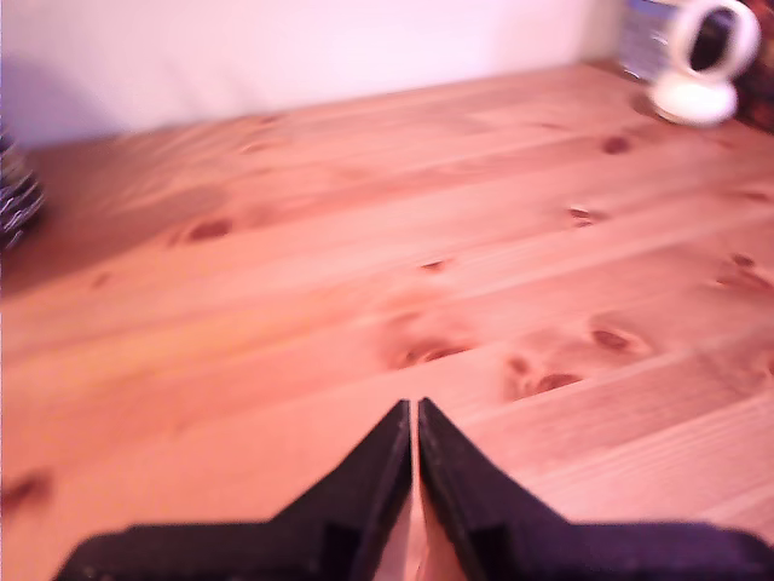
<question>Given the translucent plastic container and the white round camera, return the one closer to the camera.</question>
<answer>Of the translucent plastic container and the white round camera, nearest the camera position is the white round camera.</answer>
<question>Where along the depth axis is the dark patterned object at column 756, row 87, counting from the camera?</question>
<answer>From the viewpoint of this photo, the dark patterned object at column 756, row 87 is 57.8 cm away.</answer>
